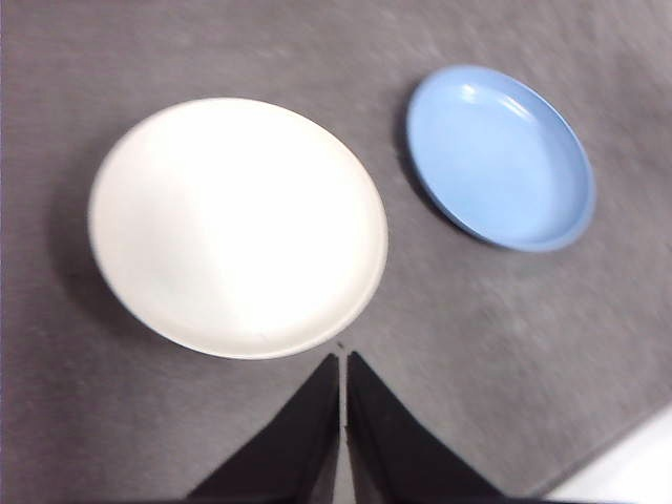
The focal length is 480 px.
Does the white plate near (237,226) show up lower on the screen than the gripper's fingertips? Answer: no
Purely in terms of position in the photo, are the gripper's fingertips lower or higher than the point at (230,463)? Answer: higher
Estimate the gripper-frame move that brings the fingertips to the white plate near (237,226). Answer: 80 mm to the left, 35 mm down, 235 mm forward
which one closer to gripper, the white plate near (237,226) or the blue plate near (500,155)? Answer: white plate
